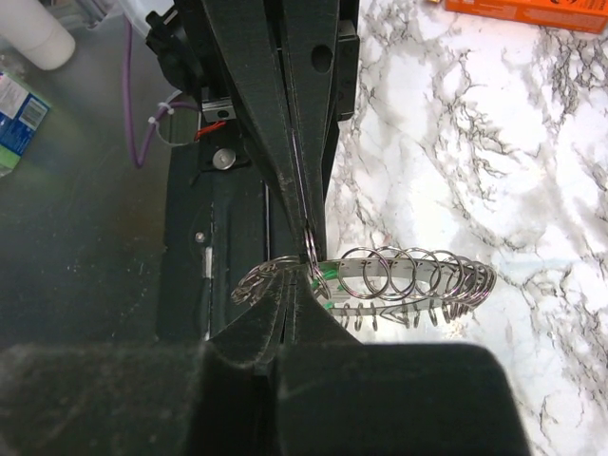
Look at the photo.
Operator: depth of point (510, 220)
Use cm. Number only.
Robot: 36
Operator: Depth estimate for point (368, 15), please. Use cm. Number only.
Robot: 50
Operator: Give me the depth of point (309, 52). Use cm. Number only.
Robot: 13
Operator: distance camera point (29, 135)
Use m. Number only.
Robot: 0.56
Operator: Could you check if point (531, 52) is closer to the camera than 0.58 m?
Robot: Yes.
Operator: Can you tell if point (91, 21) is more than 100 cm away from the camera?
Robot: No.
